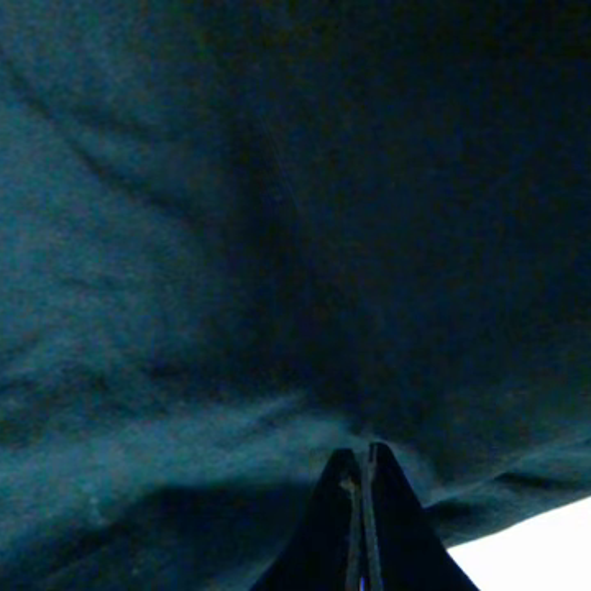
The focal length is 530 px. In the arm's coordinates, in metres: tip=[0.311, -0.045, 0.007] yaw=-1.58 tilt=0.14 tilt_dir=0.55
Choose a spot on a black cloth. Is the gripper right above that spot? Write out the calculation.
Black cloth: pixel (250, 237)
Spot straight below the gripper: (362, 435)
Gap right in the image ≈ -0.021 m
Gap up in the image ≈ 0.042 m
Image right, in the arm's axes = (cos(yaw), sin(yaw)) = (cos(-1.58), sin(-1.58)) = (-0.009, -1.000)
Image up, in the arm's axes = (-sin(yaw), cos(yaw)) = (1.000, -0.009)
Move = gap right × image right + gap up × image up = -0.021 × (-0.009, -1.000) + 0.042 × (1.000, -0.009) = (0.042, 0.021) m
New position = tip + move = (0.311, -0.045) + (0.042, 0.021) = (0.353, -0.024) m
Distance to move = √(0.042² + 0.021²) = 0.047 m
Lined up (within 0.02 m)? 0.047 ≥ 0.02, so no
